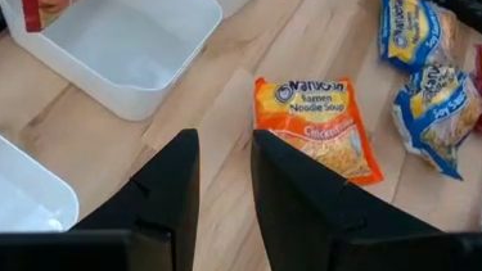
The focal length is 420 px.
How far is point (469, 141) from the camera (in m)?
0.52
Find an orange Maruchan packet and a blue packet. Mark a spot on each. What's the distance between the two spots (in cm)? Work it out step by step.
Orange Maruchan packet: at (306, 111), depth ≈ 43.0 cm
Blue packet: at (418, 26), depth ≈ 55.9 cm
Gap across the image ≈ 21.7 cm
Depth gap = 55.9 - 43.0 = 12.9 cm
Distance = sqrt(gap across the image^2 + depth gap^2) = sqrt(21.7^2 + 12.9^2) = 25.2 cm
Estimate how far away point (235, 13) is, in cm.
54.7
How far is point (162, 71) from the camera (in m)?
0.46
